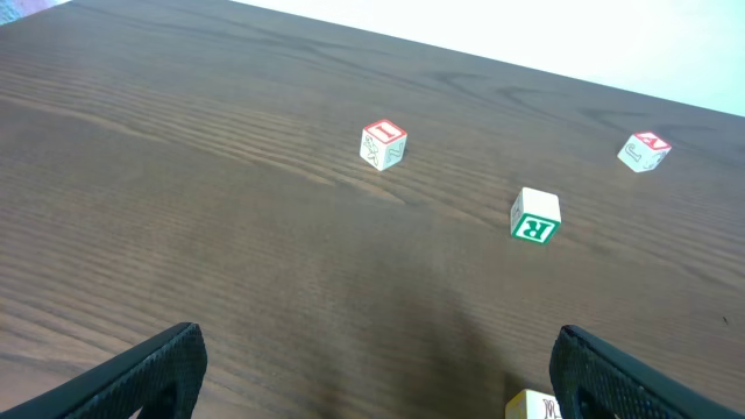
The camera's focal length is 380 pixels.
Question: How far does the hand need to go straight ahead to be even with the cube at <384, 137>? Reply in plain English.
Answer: About 10.1 in, forward only.

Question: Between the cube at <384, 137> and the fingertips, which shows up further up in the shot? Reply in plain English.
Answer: The cube at <384, 137> is further up in the shot.

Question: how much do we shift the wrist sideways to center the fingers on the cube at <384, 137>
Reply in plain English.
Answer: Looks like 0.3 in to the right.

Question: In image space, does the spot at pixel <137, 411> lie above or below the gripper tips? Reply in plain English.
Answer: In the photo, the spot at pixel <137, 411> is below the gripper tips.

